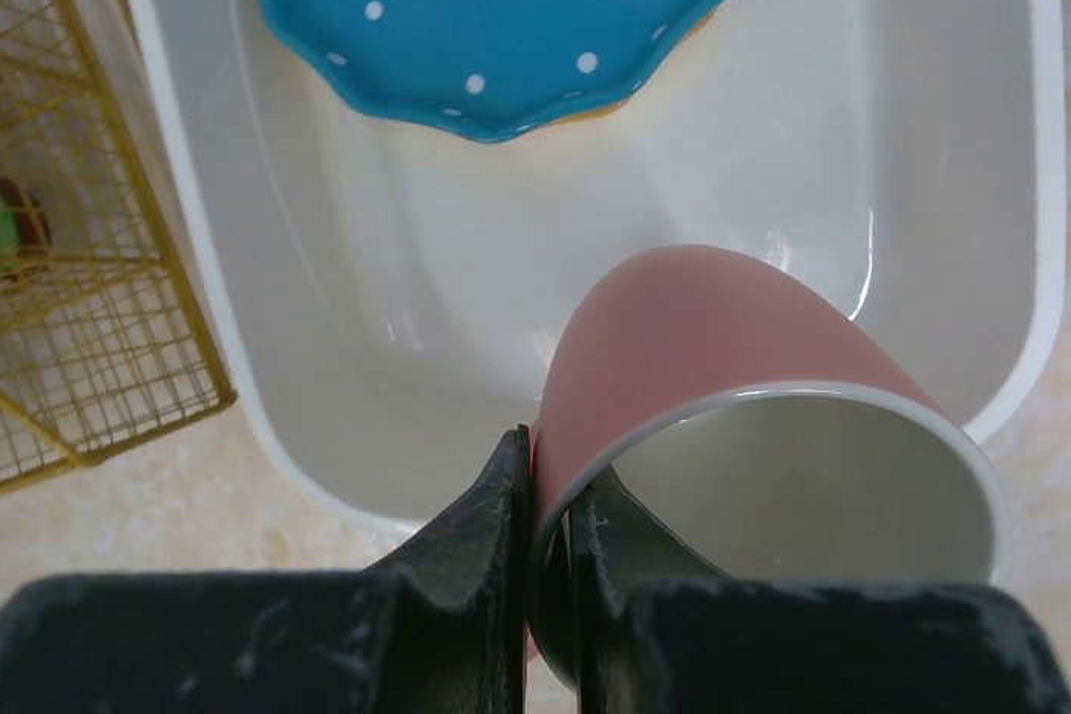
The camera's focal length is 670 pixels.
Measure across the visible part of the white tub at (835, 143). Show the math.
Physical size ≈ 27.7 cm
Opposite edges: (195, 249), (1062, 249)
Size in pixels = 1062 - 195 = 867 px
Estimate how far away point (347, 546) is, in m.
0.33
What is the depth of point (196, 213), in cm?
22.6
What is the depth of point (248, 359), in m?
0.23
